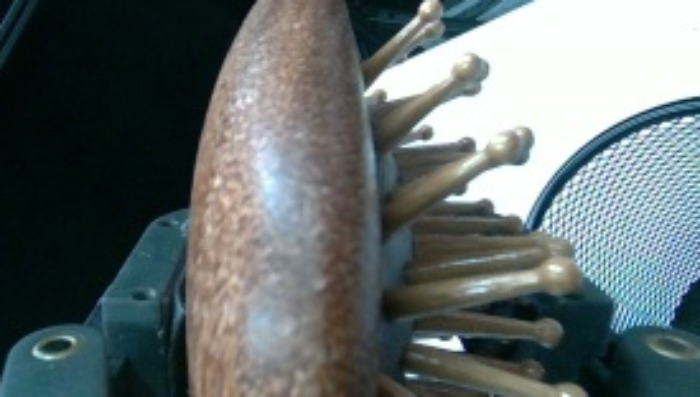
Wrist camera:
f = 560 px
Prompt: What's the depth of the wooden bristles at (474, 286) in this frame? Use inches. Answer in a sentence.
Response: Along the camera's viewing axis, the wooden bristles at (474, 286) are 3.0 inches out.

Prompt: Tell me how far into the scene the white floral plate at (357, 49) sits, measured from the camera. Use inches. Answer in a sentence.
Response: There isn't a white floral plate in this view.

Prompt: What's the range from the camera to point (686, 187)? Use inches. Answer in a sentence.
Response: The picture puts point (686, 187) at a depth of 7.8 inches.

